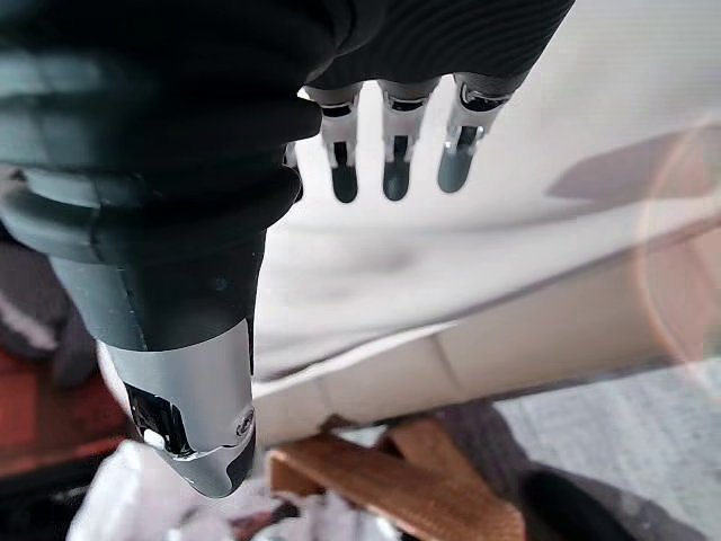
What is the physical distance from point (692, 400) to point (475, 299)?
0.373 meters

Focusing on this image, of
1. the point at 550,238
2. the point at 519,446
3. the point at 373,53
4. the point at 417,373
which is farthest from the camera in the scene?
the point at 519,446

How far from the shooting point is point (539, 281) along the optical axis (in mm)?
307

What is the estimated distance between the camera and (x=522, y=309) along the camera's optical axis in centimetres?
35.1

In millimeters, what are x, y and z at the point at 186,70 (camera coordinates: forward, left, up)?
(44, 20, 26)

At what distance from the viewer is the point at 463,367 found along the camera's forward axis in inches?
16.08

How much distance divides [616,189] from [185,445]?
0.257m

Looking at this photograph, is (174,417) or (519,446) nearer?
(174,417)

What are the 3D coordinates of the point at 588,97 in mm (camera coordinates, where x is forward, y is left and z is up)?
(190, -128, 100)

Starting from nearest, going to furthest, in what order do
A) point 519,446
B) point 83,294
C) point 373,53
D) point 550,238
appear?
1. point 83,294
2. point 373,53
3. point 550,238
4. point 519,446

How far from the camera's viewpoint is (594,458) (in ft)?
1.726

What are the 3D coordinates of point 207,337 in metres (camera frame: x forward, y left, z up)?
(0.069, 0.027, -0.010)

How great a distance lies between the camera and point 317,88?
10.9cm

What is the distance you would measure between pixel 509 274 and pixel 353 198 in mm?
174

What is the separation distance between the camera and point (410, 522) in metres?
0.412

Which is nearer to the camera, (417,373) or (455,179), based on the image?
(455,179)

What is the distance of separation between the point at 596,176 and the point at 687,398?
1.426ft

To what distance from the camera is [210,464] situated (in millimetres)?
88

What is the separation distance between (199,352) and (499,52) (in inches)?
3.76

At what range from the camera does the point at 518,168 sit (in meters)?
0.220

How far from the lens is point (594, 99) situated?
19.0cm

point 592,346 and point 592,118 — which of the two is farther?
point 592,346

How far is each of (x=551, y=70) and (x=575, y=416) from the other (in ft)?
1.728
